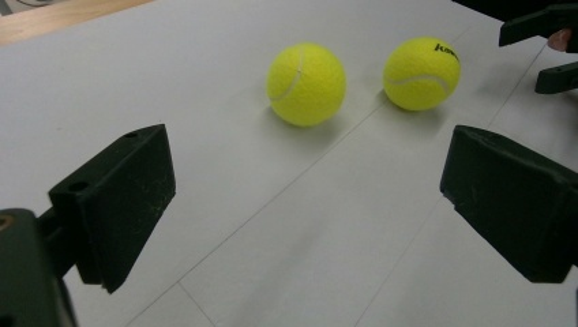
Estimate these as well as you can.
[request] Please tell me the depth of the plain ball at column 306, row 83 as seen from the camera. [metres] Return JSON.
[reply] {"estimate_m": 0.216}
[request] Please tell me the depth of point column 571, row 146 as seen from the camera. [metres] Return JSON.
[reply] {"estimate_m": 0.291}
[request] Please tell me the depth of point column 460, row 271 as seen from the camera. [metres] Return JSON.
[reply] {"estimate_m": 0.199}
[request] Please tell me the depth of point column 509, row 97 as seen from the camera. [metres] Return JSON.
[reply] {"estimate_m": 0.332}
